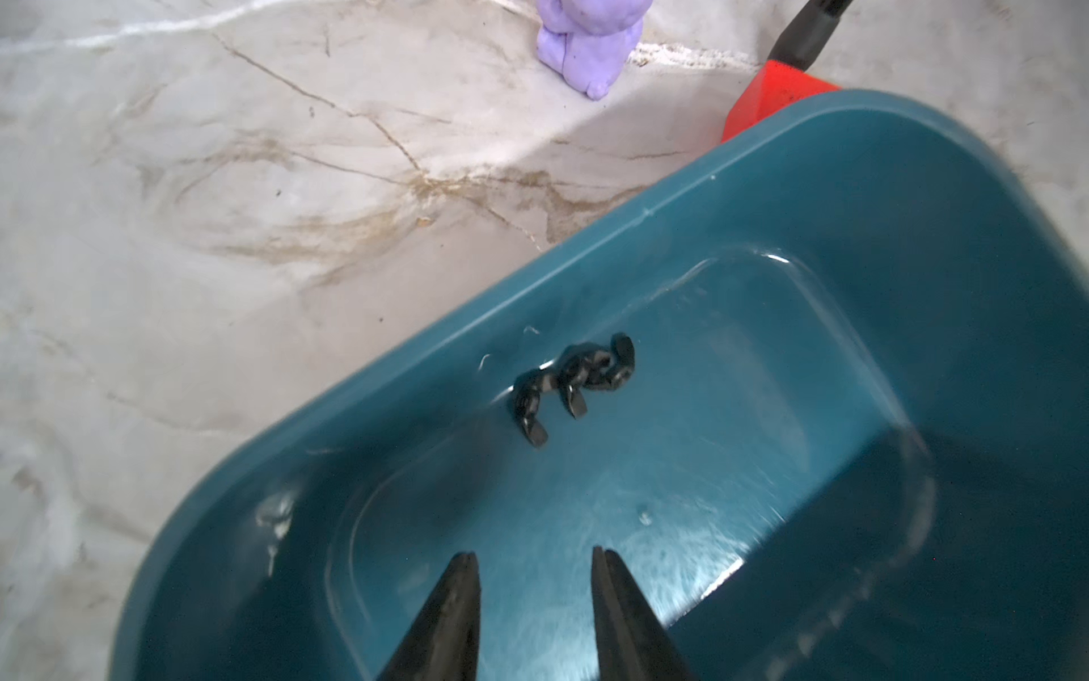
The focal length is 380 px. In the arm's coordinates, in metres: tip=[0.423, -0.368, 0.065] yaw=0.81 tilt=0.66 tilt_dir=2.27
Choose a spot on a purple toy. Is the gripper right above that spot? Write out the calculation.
Purple toy: pixel (587, 38)
Spot straight below the gripper: (528, 530)
Error right in the picture ≈ 0.020 m
Error up in the picture ≈ 0.167 m
Picture right, in the arm's axes = (cos(yaw), sin(yaw)) = (cos(0.81), sin(0.81)) = (0.689, 0.724)
Picture up, in the arm's axes = (-sin(yaw), cos(yaw)) = (-0.724, 0.689)
Move = error right * picture right + error up * picture up = 0.020 * (0.689, 0.724) + 0.167 * (-0.724, 0.689) = (-0.107, 0.130) m
New position = tip + move = (0.423, -0.368) + (-0.107, 0.130) = (0.316, -0.238) m
Distance to move = sqrt((-0.107)^2 + 0.130^2) = 0.168 m
Lined up (within 0.02 m)? 0.168 >= 0.02, so no
